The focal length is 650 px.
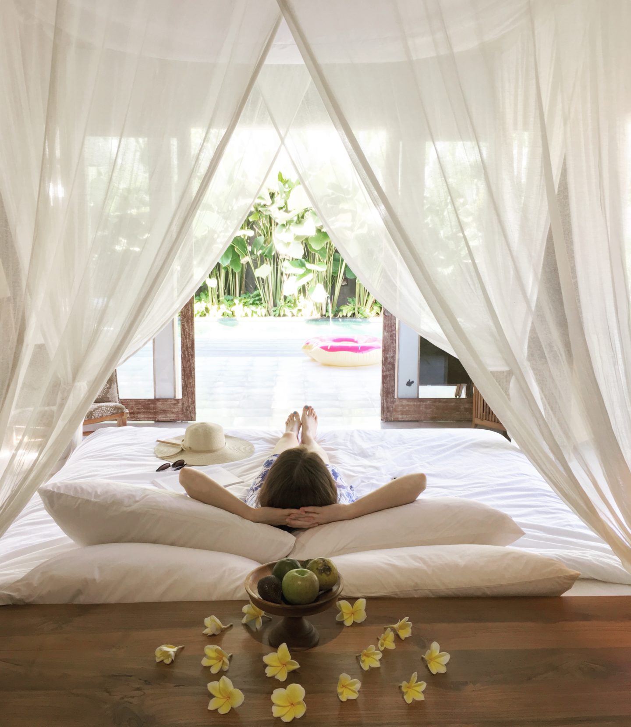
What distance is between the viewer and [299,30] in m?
1.65

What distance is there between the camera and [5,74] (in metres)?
1.58

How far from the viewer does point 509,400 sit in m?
1.66

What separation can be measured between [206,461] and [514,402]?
5.40ft

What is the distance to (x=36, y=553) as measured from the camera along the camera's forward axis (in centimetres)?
196

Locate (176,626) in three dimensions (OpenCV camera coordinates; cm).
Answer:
(-30, 57, 141)

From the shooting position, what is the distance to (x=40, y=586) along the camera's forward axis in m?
1.59

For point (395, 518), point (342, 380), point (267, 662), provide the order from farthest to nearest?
point (342, 380)
point (395, 518)
point (267, 662)

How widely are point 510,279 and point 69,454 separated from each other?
3359 mm

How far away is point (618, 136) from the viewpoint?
157 cm

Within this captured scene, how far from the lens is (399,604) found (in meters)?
1.52

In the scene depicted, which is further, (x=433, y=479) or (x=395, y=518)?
(x=433, y=479)

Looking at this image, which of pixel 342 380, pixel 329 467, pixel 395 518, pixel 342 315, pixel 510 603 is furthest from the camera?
pixel 342 315

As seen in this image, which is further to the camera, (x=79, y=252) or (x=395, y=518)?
(x=395, y=518)

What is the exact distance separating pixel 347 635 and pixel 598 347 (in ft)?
2.95

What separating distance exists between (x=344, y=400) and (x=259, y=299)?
420 cm

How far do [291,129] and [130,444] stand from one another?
165cm

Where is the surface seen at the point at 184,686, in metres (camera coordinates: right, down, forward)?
(-0.24, 0.59, 1.19)

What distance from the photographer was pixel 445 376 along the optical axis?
5.39 m

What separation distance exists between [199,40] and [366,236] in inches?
43.8

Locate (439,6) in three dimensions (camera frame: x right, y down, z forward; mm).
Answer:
(303, -868, 1583)

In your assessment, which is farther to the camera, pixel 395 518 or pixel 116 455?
pixel 116 455

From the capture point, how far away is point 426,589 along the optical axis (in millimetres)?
1583
